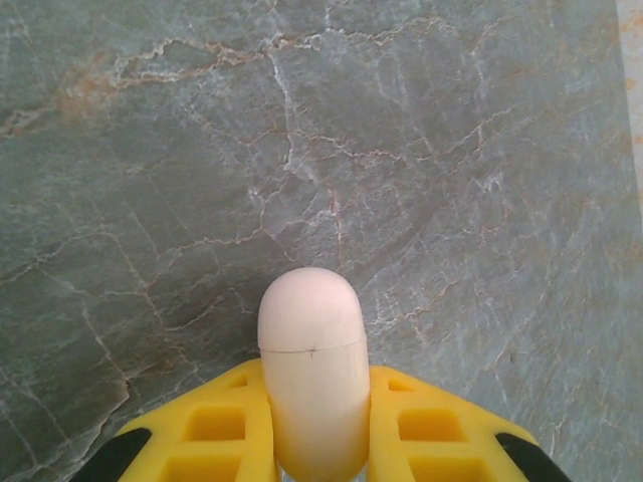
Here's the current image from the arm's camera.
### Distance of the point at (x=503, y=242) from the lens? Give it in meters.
~0.231 m

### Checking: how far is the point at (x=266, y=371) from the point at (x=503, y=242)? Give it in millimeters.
~200 mm

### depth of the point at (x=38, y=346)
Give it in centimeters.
~8.8 cm

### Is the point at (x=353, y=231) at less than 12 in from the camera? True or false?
true

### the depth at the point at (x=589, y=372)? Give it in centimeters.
~30.9 cm

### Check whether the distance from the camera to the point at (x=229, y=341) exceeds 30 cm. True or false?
false

